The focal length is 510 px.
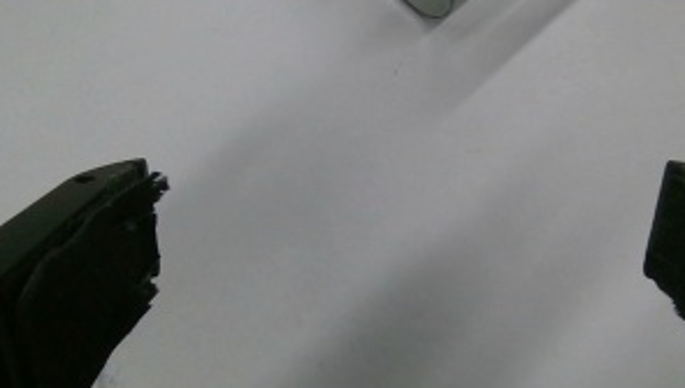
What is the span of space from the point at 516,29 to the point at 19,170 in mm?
179

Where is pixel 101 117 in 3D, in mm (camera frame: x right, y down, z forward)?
(-84, -27, 179)

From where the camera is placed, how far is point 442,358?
5.82 inches

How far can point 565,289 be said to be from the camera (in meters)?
0.150

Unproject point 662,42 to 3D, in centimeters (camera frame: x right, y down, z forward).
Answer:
(11.2, -5.2, 16.7)

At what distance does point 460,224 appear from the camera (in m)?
0.158

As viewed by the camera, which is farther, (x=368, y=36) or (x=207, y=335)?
(x=368, y=36)

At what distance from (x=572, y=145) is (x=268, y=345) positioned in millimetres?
115

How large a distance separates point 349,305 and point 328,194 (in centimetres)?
3.6

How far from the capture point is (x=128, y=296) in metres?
0.083

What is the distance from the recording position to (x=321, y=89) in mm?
174

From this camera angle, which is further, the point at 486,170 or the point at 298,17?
the point at 298,17

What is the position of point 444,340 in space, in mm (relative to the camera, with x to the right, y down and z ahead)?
(30, 43, 149)

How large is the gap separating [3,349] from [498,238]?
129 mm

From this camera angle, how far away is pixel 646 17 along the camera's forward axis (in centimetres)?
17.1

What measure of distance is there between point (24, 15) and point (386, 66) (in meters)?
0.140

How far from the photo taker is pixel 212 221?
16.5cm

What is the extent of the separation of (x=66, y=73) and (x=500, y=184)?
15.8 cm

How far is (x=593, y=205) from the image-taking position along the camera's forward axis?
0.155 meters

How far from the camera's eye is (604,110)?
163 millimetres
